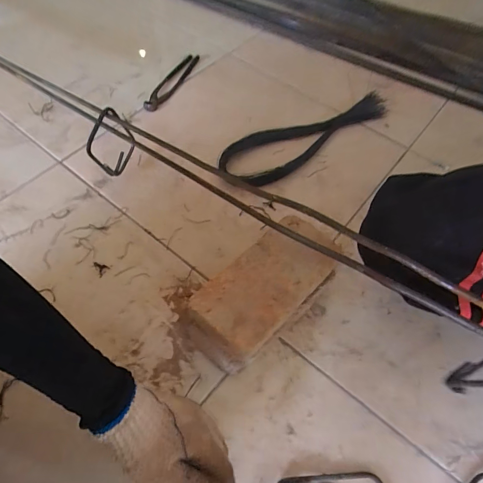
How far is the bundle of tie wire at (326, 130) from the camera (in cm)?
74.6
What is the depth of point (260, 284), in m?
0.451
